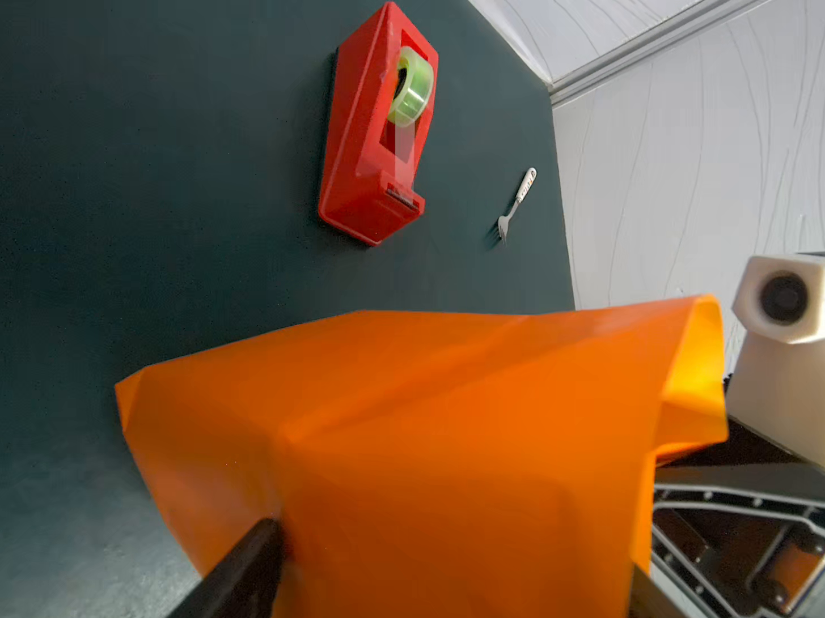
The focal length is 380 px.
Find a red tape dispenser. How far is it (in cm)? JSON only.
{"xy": [386, 62], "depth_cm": 27.1}
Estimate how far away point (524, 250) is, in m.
0.551
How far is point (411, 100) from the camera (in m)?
0.276
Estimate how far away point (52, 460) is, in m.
0.172
